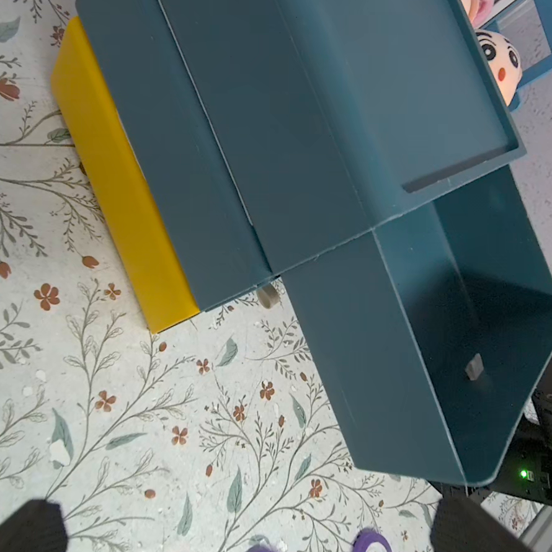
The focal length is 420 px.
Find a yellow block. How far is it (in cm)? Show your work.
Pixel: (80, 87)
Endpoints: (61, 45), (176, 323)
Size in pixels = √((176 - 61)² + (323 - 45)²) = 301 px
Real size ≈ 19.1 cm
Depth = focal length · real size / size in pixels = 420 · 19.1 / 301 = 26.7 cm
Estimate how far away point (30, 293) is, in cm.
28.0
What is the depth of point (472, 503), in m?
0.083
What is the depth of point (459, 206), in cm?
31.4
